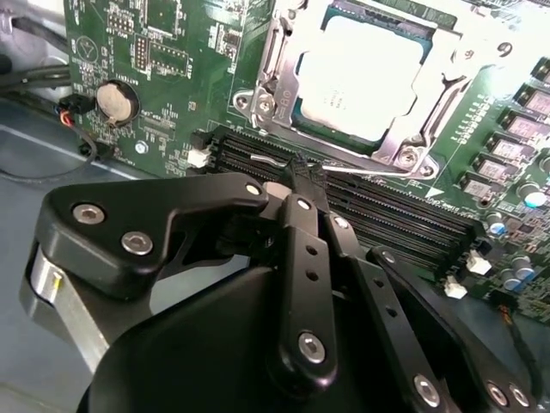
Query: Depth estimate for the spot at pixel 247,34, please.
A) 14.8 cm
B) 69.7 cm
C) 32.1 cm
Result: A
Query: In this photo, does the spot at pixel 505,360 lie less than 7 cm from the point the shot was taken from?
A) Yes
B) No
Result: B
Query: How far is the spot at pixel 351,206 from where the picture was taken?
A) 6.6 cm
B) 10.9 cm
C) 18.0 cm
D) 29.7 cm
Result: C
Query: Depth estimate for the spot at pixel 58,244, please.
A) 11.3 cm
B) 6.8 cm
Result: B
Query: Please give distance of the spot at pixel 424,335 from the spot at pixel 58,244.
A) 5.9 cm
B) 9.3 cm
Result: B
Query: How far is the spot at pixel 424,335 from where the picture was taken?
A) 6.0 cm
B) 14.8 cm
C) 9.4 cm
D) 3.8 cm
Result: C
